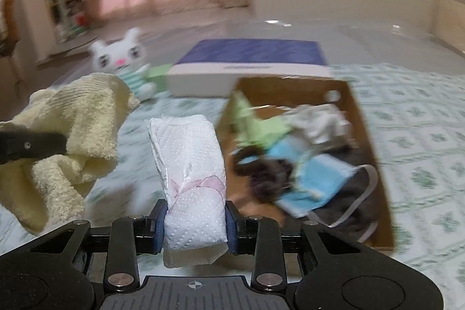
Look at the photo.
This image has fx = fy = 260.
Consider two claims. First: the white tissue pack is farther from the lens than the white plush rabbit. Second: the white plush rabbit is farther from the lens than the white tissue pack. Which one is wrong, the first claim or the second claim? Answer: The first claim
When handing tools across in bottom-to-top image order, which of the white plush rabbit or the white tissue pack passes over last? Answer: The white plush rabbit
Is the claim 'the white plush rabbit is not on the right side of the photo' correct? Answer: Yes
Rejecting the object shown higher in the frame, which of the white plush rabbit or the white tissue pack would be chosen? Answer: The white tissue pack
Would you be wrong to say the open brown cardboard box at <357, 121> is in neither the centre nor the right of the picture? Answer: Yes
